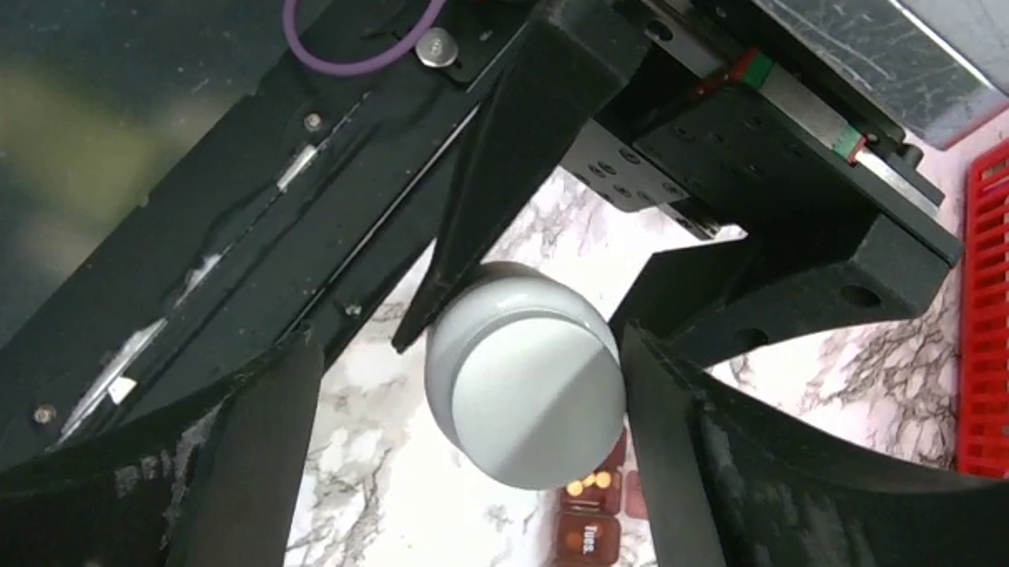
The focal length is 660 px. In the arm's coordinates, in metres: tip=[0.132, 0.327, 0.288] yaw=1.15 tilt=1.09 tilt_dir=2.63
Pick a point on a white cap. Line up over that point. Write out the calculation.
White cap: pixel (526, 379)
Going straight down, the gripper lands at: (468, 349)
Offset right in the image ≈ 0.011 m
Offset up in the image ≈ -0.007 m
Image right, in the arm's axes = (cos(yaw), sin(yaw)) = (cos(1.15), sin(1.15)) = (0.408, 0.913)
Image up, in the arm's axes = (-sin(yaw), cos(yaw)) = (-0.913, 0.408)
Move = offset right × image right + offset up × image up = 0.011 × (0.408, 0.913) + (-0.007) × (-0.913, 0.408) = (0.011, 0.007) m
Target = tip + move = (0.132, 0.327) + (0.011, 0.007) = (0.143, 0.334) m
Distance to move = √(0.011² + 0.007²) = 0.013 m
Already lined up (within 0.02 m)? 0.013 < 0.02, so yes
